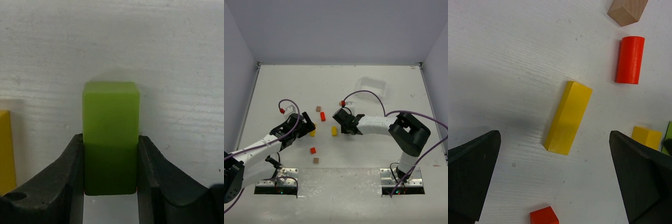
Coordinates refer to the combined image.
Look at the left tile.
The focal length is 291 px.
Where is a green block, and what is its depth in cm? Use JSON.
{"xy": [110, 105], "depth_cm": 12.0}
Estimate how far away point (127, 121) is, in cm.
12.3
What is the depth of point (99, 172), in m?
0.128
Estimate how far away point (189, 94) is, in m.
0.145
